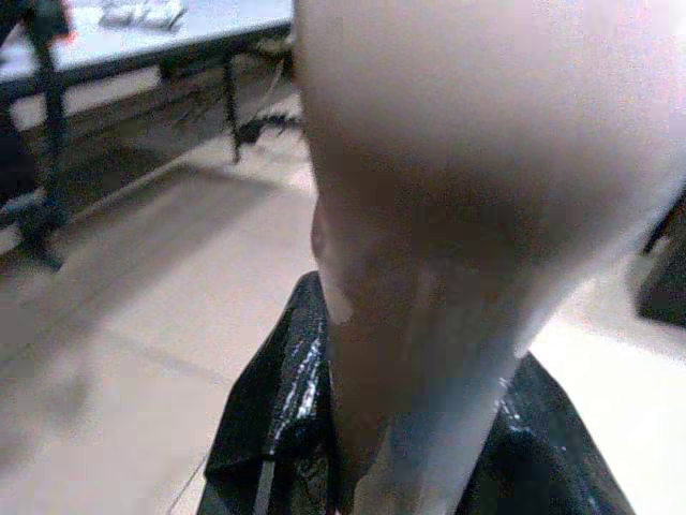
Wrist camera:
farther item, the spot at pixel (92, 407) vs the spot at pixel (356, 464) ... The spot at pixel (92, 407).
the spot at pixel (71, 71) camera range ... 494 mm.
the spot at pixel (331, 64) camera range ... 52 mm.
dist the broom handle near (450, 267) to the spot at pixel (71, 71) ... 589 mm.
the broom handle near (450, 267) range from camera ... 53 mm.
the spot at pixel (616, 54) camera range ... 49 mm.
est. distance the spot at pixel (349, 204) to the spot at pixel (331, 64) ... 17 mm.
